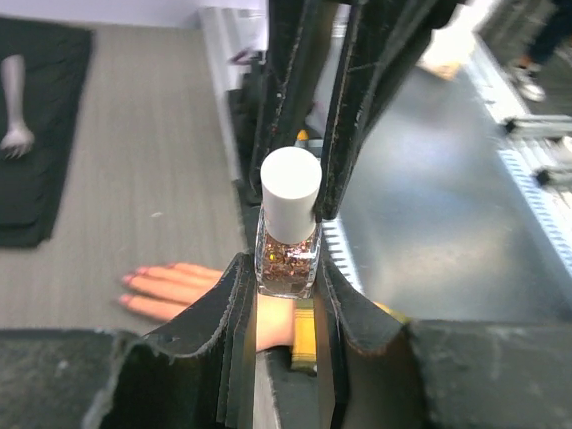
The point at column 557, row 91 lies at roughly 2.383 metres from the camera.
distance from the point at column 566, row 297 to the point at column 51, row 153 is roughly 0.701 metres
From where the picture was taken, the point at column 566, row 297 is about 0.539 metres away.
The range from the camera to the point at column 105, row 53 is 0.575 metres.
